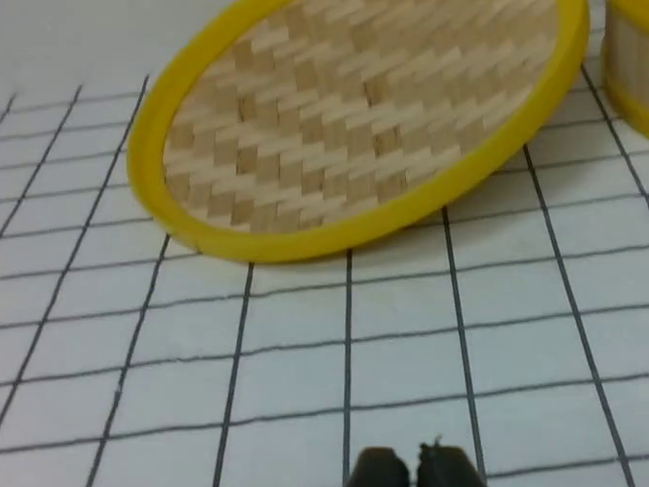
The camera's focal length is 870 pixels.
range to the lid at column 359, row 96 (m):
0.490
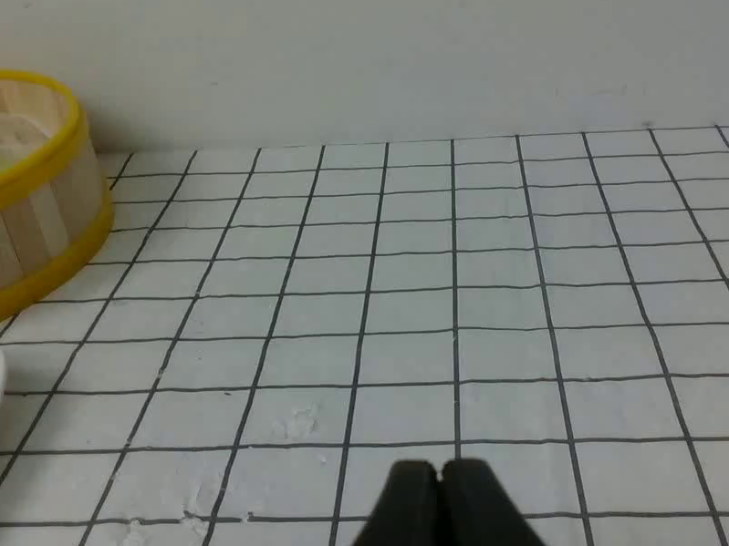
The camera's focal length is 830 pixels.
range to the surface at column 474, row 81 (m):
0.580
